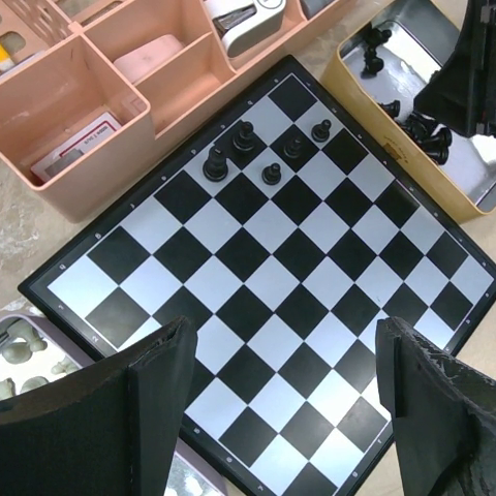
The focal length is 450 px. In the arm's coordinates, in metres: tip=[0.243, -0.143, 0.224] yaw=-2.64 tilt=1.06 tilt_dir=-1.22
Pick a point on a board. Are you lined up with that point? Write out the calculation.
Board: at (309, 255)
Going straight down, the gripper lands at: (236, 338)
Gap right in the picture ~ 0.055 m
Gap up in the picture ~ 0.065 m
Picture right, in the arm's axes = (cos(yaw), sin(yaw)) = (cos(-2.64), sin(-2.64)) = (-0.877, -0.481)
Picture up, in the arm's axes = (-sin(yaw), cos(yaw)) = (0.481, -0.877)
Move = gap right * picture right + gap up * picture up = 0.055 * (-0.877, -0.481) + 0.065 * (0.481, -0.877) = (-0.017, -0.083) m
Target = tip + move = (0.243, -0.143) + (-0.017, -0.083) = (0.226, -0.226) m
Distance to move = sqrt((-0.017)**2 + (-0.083)**2) = 0.085 m
Lined up (within 0.02 m)? 0.085 >= 0.02, so no
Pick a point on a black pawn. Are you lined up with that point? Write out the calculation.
Black pawn: at (215, 167)
Going straight down, the gripper lands at: (236, 338)
Gap right in the picture ~ -0.022 m
Gap up in the picture ~ 0.124 m
Picture right, in the arm's axes = (cos(yaw), sin(yaw)) = (cos(-2.64), sin(-2.64)) = (-0.877, -0.481)
Picture up, in the arm's axes = (-sin(yaw), cos(yaw)) = (0.481, -0.877)
Move = gap right * picture right + gap up * picture up = -0.022 * (-0.877, -0.481) + 0.124 * (0.481, -0.877) = (0.079, -0.098) m
Target = tip + move = (0.243, -0.143) + (0.079, -0.098) = (0.322, -0.241) m
Distance to move = sqrt(0.079**2 + (-0.098)**2) = 0.126 m
Lined up (within 0.02 m)? 0.126 >= 0.02, so no
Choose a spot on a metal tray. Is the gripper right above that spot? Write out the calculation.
Metal tray: at (489, 162)
Going straight down, the gripper lands at: (236, 338)
Gap right in the picture ~ 0.240 m
Gap up in the picture ~ 0.172 m
Picture right, in the arm's axes = (cos(yaw), sin(yaw)) = (cos(-2.64), sin(-2.64)) = (-0.877, -0.481)
Picture up, in the arm's axes = (-sin(yaw), cos(yaw)) = (0.481, -0.877)
Move = gap right * picture right + gap up * picture up = 0.240 * (-0.877, -0.481) + 0.172 * (0.481, -0.877) = (-0.128, -0.266) m
Target = tip + move = (0.243, -0.143) + (-0.128, -0.266) = (0.115, -0.409) m
Distance to move = sqrt((-0.128)**2 + (-0.266)**2) = 0.295 m
Lined up (within 0.02 m)? 0.295 >= 0.02, so no
